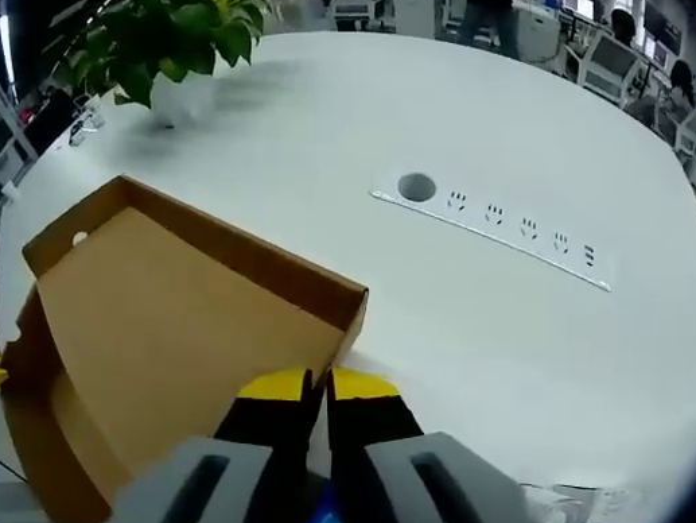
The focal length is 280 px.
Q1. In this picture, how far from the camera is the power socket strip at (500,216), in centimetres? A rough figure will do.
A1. 26 cm.

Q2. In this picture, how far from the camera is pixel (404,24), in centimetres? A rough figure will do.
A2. 198 cm.

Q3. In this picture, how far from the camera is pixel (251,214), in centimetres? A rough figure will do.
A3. 29 cm.

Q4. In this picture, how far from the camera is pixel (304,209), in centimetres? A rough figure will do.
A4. 29 cm.

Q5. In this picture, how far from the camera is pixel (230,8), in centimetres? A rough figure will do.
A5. 30 cm.

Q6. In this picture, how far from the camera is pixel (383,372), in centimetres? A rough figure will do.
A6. 20 cm.

